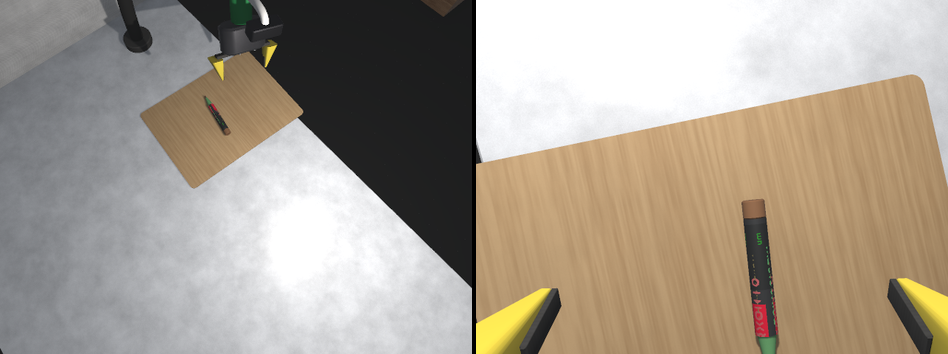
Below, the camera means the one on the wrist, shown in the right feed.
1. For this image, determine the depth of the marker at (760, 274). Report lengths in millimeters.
The marker at (760, 274) has a depth from the camera of 340 millimeters.
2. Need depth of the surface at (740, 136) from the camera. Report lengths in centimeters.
Looking through the camera, the surface at (740, 136) is about 36.0 centimeters away.
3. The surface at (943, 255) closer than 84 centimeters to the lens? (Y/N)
Y.
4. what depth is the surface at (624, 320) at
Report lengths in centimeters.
The depth of the surface at (624, 320) is 34.4 centimeters.
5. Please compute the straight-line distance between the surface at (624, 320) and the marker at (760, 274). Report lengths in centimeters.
The Euclidean distance from the surface at (624, 320) to the marker at (760, 274) measures 11.4 centimeters.
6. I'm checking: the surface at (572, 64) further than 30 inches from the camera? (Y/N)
N.
